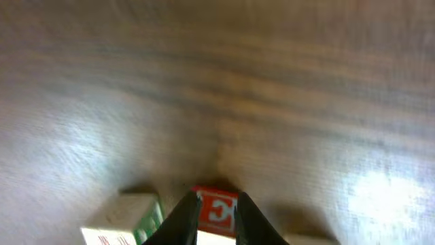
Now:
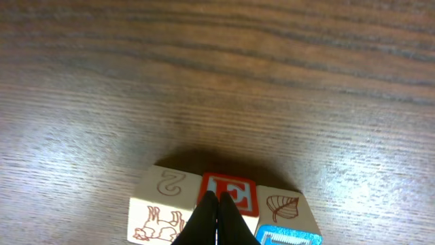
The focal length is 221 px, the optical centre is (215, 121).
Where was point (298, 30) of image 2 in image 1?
[259, 70]
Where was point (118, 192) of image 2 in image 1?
[96, 204]
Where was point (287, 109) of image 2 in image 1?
[249, 146]
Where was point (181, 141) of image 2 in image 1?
[150, 165]
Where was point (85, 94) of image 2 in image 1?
[65, 115]
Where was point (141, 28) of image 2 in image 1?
[112, 61]
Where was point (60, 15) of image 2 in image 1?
[43, 45]
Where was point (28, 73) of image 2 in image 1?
[18, 93]
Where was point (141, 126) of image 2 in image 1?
[114, 148]
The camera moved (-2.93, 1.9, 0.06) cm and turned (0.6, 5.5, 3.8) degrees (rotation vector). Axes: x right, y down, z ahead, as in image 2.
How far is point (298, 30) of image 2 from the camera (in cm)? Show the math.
In image 1: (259, 70)
Lens distortion: small
With the camera's turn undone = (259, 70) rotated by (-0.6, -5.5, -3.8) degrees = (234, 71)
Parallax in x = 234 - 298 = -64 px
Pixels from centre = 234 - 215 = 19 px
Depth = (focal length × move right - pixels from centre × move ahead) / parallax = (221 × (-2.93) - 19 × 0.06) / (-64) = (-647.53 - 1.14) / (-64) = -648.67 / (-64) = 10.1 cm
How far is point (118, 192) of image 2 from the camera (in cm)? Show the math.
In image 1: (96, 204)
Lens distortion: small
With the camera's turn undone = (96, 204) rotated by (-0.6, -5.5, -3.8) degrees = (73, 221)
Parallax in x = 73 - 118 = -45 px
Pixels from centre = 73 - 215 = -142 px
Depth = (focal length × move right - pixels from centre × move ahead) / parallax = (221 × (-2.93) - (-142) × 0.06) / (-45) = (-647.53 - (-8.52)) / (-45) = -639.01 / (-45) = 14.2 cm
